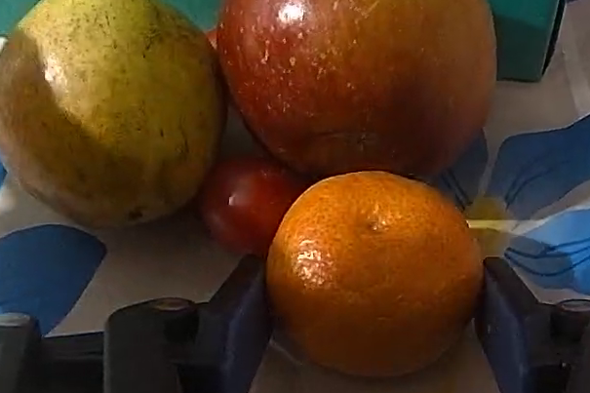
### Estimate the camera's range to the yellow-green fruit at (104, 89). Tell me briefly.
0.151m, roughly.

### If you measured from the camera, would the glossy red apple at (353, 27) or the orange at (374, 260) be closer? Tell me briefly.
The orange, I think.

### Ignore everything else; how wide is the orange at (374, 260)? Tell me briefly.
Close to 0.037m.

